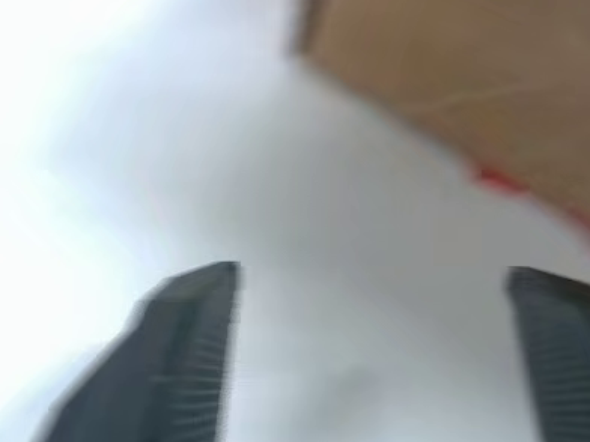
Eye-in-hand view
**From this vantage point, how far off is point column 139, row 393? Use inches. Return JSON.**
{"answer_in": 2.6}

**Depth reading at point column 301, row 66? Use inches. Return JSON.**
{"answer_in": 6.0}

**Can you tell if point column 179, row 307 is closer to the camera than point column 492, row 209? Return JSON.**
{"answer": true}

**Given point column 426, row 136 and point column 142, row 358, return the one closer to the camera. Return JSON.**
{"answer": "point column 142, row 358"}

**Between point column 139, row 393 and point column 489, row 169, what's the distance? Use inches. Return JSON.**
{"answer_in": 4.4}

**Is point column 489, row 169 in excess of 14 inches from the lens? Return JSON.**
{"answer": false}

